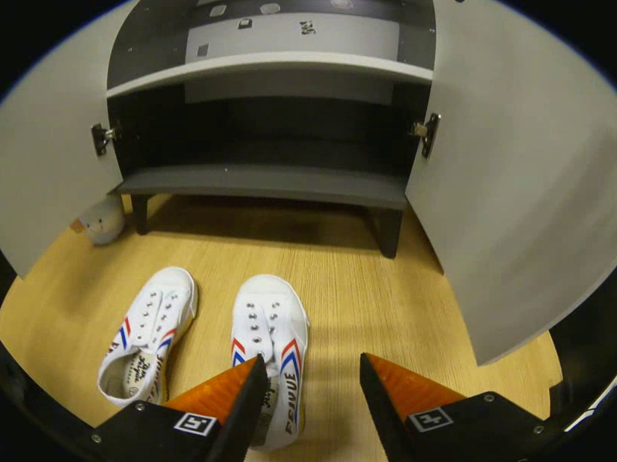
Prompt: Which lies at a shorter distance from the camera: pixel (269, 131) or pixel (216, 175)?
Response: pixel (216, 175)

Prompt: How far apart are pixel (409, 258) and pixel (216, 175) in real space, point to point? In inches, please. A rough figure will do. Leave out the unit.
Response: 13

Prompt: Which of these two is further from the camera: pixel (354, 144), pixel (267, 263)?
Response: pixel (354, 144)

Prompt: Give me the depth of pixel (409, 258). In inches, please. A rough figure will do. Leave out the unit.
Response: 14

